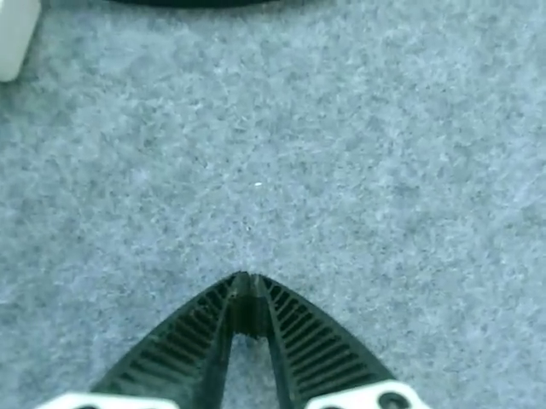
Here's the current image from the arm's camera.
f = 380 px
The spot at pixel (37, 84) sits 0.119 m from the camera.
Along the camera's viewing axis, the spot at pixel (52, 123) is 0.120 m out.
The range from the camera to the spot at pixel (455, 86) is 0.136 m.
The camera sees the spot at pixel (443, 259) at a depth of 0.137 m.
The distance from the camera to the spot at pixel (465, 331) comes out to 0.137 m.
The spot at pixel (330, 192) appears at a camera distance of 0.131 m.
